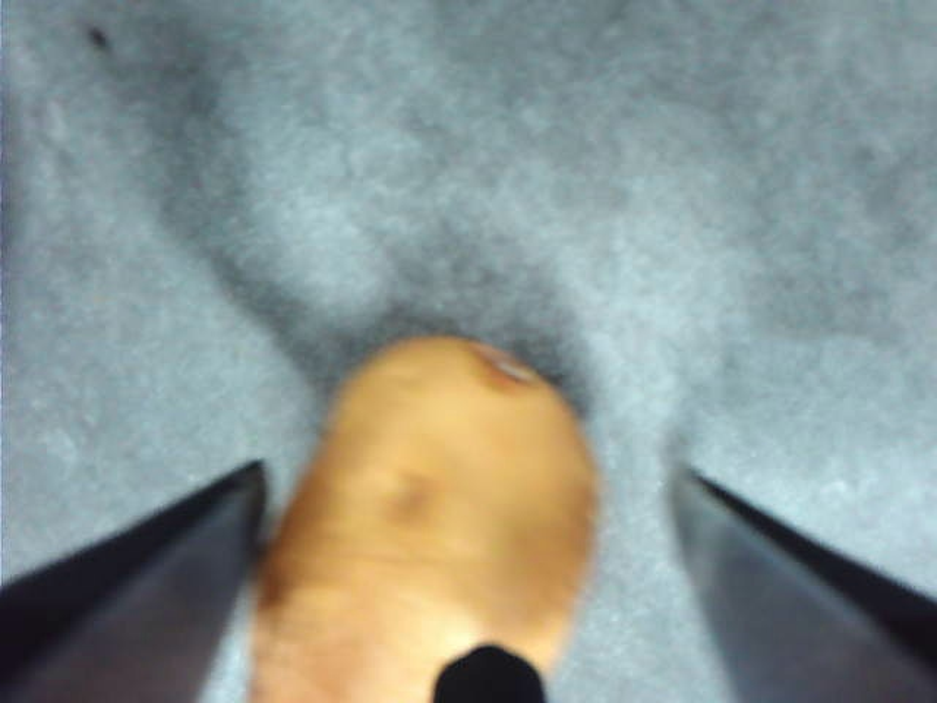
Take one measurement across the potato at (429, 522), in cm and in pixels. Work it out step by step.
Real size ≈ 5.5 cm
Endpoints: (283, 517), (595, 528)
Apparent size = √((595 − 283)² + (528 − 517)²) = 312 px
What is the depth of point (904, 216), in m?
0.113
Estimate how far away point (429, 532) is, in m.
0.103
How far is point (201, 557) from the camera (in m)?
0.100
